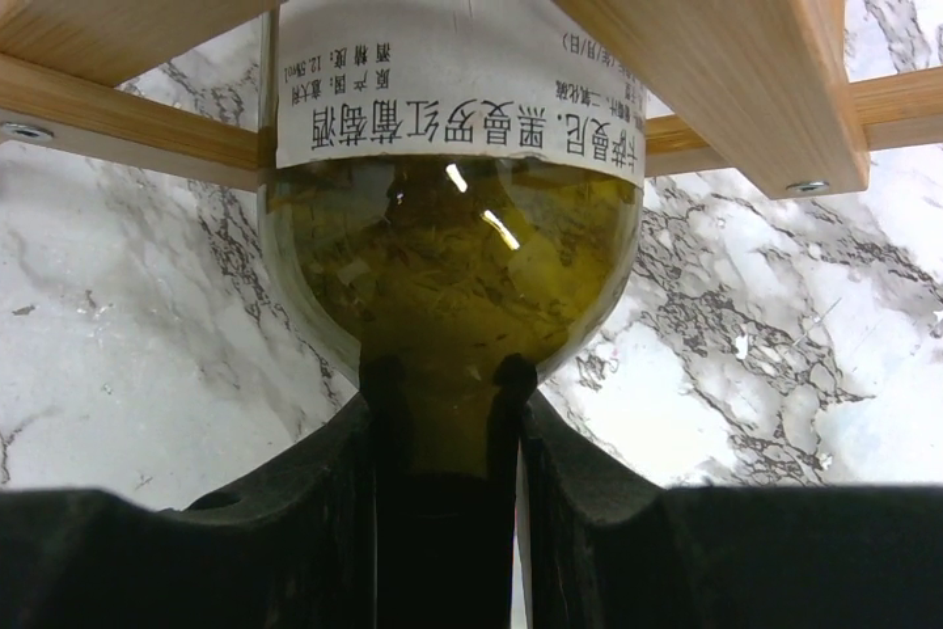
<question>Direction check: does moving the bottle at pixel <451, 193> to the wooden wine rack at pixel <22, 59> mean going left or right in the image? Format: JSON</question>
<answer>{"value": "left"}</answer>
<question>To get to the wooden wine rack at pixel <22, 59>, what vertical direction in the photo does the bottle at pixel <451, 193> need to move in? Format: JSON</question>
<answer>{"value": "up"}</answer>
